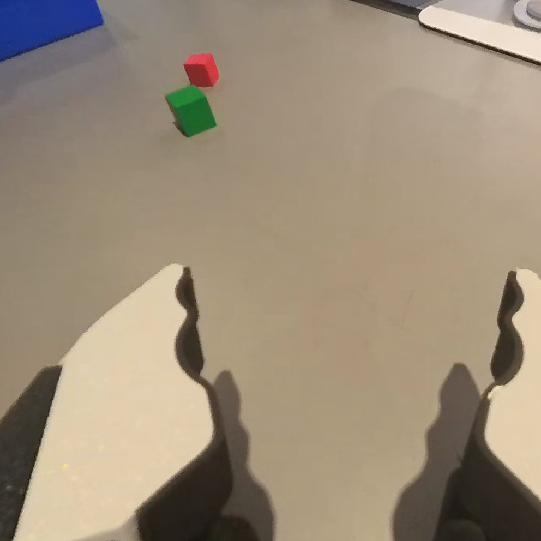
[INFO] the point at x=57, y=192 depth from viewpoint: 35.5 cm
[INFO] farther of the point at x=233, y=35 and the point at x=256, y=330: the point at x=233, y=35
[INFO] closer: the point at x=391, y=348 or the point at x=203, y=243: the point at x=391, y=348
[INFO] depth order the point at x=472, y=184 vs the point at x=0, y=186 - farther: the point at x=0, y=186
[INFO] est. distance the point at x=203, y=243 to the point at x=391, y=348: 13.6 cm
